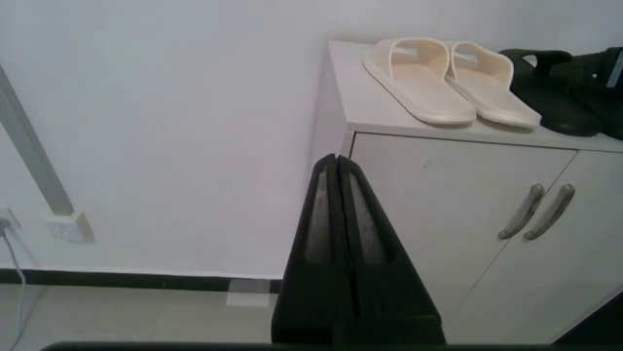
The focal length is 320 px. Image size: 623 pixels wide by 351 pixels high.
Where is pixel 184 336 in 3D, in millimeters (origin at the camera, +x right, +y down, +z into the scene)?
(-349, 439, 882)

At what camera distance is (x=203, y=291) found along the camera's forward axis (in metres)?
1.013

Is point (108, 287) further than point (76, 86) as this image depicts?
Yes

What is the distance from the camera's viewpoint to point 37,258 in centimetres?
90.1

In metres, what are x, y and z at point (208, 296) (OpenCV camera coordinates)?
(-0.320, 0.372, 1.005)

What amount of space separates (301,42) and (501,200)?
429 mm

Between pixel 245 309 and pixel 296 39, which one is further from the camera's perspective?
pixel 245 309

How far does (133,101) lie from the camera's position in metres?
0.638

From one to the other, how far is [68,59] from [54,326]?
75.6 cm

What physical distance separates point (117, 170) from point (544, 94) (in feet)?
2.723

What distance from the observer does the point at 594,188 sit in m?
0.423

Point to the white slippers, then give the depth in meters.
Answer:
(448, 72), 0.431 meters

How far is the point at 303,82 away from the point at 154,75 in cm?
28.8

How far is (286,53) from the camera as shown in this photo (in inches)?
23.66

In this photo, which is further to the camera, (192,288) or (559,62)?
(192,288)

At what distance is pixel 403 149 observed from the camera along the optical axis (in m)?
0.359

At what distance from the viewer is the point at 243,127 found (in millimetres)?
681

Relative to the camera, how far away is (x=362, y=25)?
22.96 inches

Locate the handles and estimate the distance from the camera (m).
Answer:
[527, 214], 0.427 m
